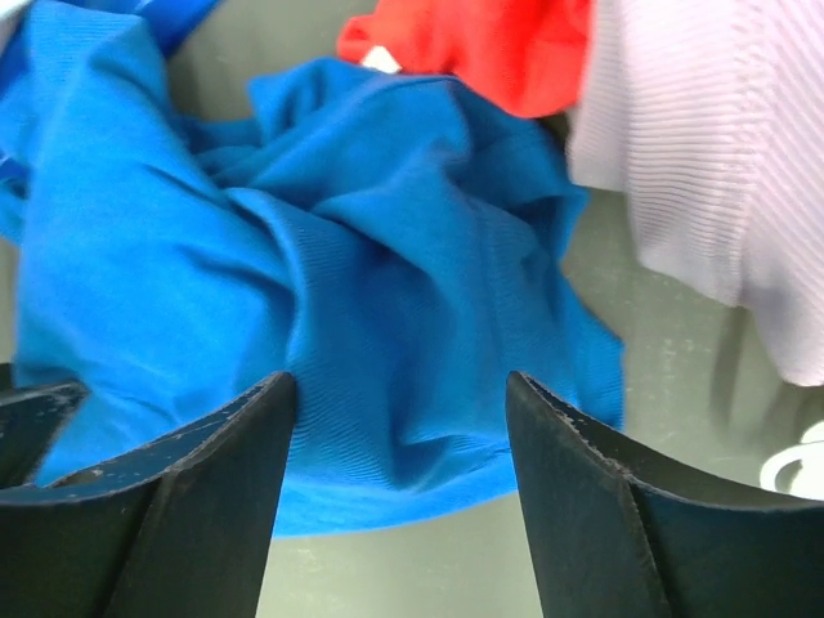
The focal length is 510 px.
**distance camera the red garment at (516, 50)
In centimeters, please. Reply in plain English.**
The red garment at (516, 50) sits about 15.8 cm away.

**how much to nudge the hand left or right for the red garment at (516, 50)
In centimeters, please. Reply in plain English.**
Around 3.7 cm to the right.

